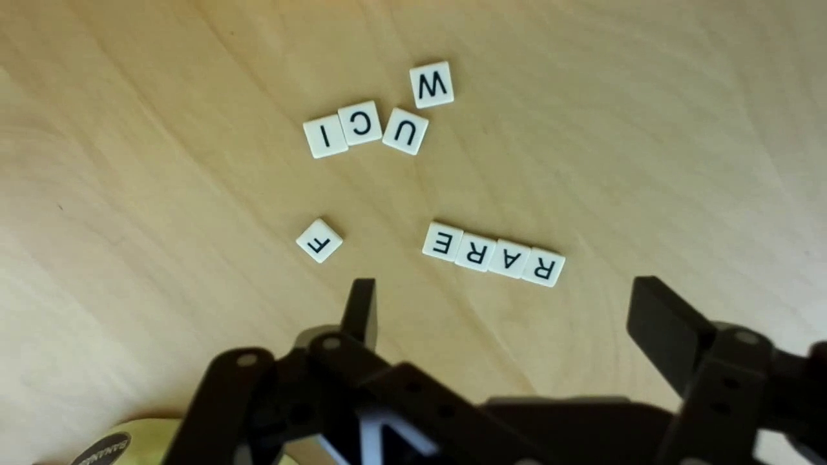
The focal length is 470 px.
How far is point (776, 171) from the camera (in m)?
0.231
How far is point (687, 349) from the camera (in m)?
0.128
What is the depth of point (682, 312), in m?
0.132
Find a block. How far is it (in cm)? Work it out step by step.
Pixel: (431, 84)
Opposite edges: (428, 65), (436, 105)
Apparent span = √((436 - 428)² + (105 - 65)²) = 41 px
Actual span ≈ 1.9 cm
Depth = focal length · actual span / apparent span = 470 · 1.9 / 41 = 21.8 cm
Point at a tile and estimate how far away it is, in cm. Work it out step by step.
Pixel: (320, 241)
Opposite edges: (307, 229), (331, 253)
Apparent span = √((331 - 307)² + (253 - 229)²) = 34 px
Actual span ≈ 1.9 cm
Depth = focal length · actual span / apparent span = 470 · 1.9 / 34 = 26.3 cm
